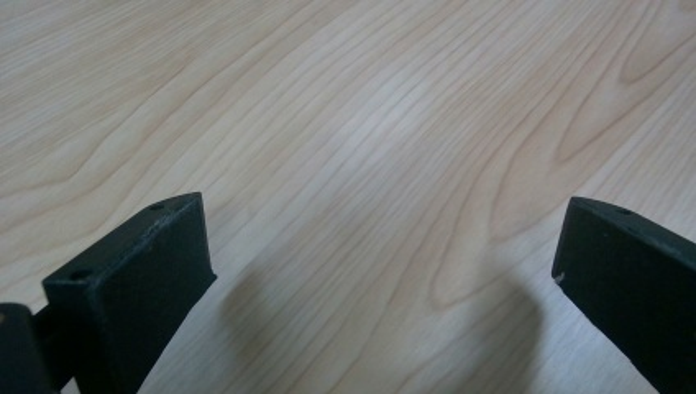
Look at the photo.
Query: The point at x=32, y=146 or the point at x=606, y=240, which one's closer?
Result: The point at x=606, y=240
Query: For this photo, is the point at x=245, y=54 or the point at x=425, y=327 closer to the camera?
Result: The point at x=425, y=327
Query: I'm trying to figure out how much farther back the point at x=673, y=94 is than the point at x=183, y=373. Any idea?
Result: About 4.0 cm
